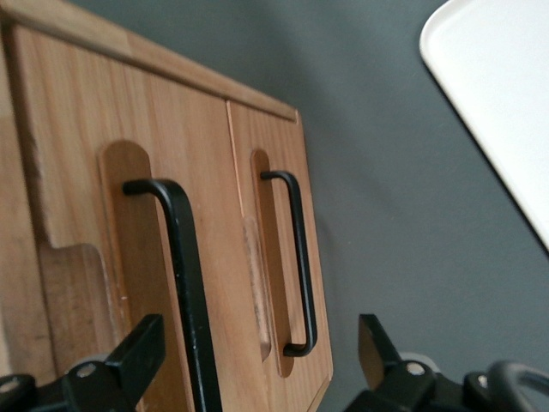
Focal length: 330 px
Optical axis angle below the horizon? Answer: 64°
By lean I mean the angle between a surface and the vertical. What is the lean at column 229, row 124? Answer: 3°
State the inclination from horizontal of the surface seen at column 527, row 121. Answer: 0°
